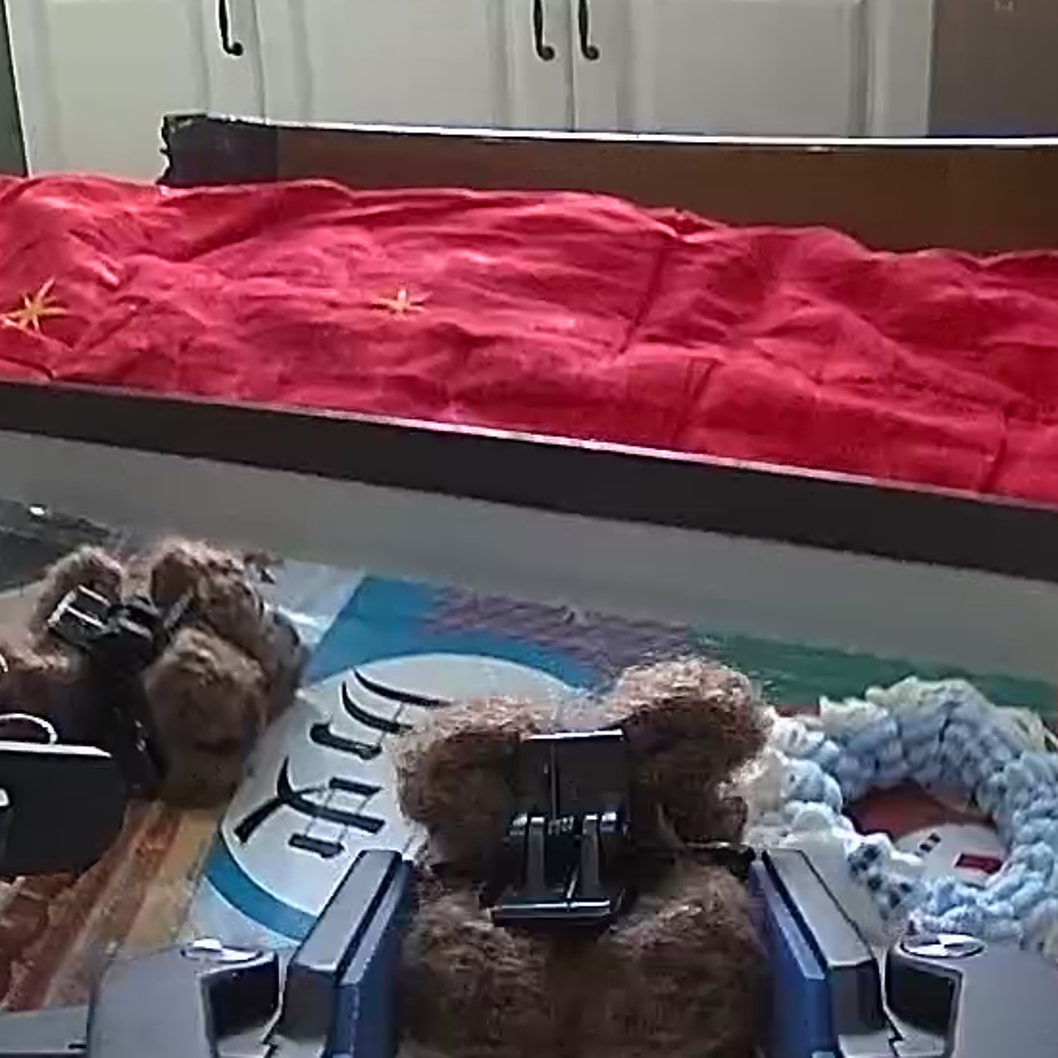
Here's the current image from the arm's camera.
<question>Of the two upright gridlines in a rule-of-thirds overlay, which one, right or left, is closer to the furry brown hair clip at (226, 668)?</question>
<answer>left</answer>
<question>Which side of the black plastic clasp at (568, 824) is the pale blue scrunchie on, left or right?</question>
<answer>right</answer>
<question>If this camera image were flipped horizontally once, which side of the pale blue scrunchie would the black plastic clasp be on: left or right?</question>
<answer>right</answer>
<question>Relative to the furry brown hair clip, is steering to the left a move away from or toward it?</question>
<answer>toward</answer>
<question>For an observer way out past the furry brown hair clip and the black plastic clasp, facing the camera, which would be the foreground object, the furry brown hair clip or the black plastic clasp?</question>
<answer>the furry brown hair clip</answer>
